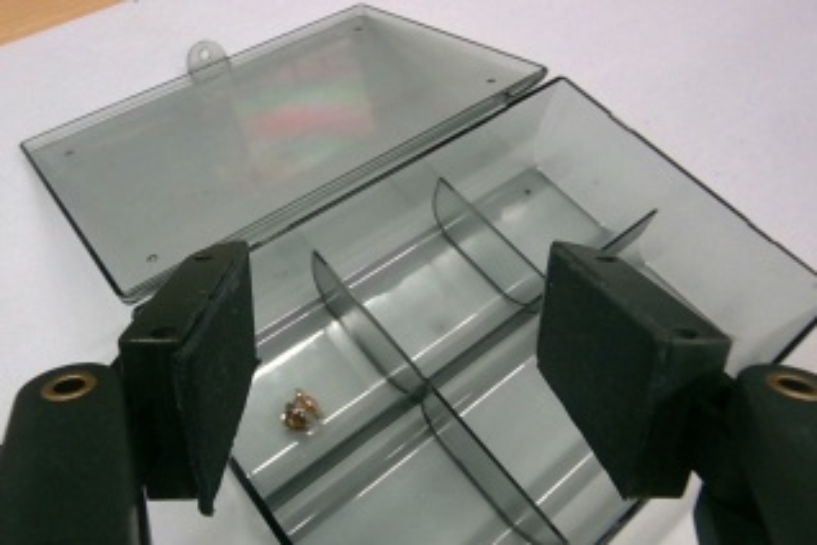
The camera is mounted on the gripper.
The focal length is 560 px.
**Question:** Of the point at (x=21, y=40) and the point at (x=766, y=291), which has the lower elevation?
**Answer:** the point at (x=21, y=40)

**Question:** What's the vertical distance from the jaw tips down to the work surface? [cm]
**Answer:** 9.4 cm

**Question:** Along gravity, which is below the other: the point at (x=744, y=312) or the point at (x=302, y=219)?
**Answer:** the point at (x=744, y=312)

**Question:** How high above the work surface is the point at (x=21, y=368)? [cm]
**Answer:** 0.0 cm

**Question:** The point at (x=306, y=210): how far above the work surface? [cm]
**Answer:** 4.4 cm

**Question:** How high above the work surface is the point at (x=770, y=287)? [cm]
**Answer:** 3.4 cm

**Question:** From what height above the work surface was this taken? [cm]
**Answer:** 18.6 cm

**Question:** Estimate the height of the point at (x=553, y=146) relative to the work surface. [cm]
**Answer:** 1.9 cm

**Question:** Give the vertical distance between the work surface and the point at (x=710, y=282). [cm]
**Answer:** 1.8 cm

